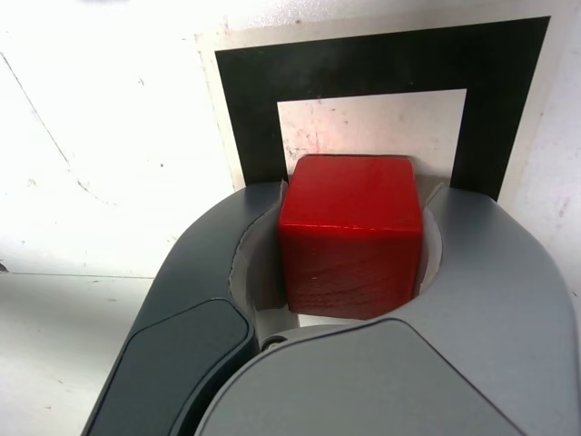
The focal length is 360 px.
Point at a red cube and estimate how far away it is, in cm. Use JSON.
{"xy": [349, 222], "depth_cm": 9.7}
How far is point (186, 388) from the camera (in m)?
0.060
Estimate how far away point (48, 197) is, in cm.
16.8
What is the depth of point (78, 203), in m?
0.167
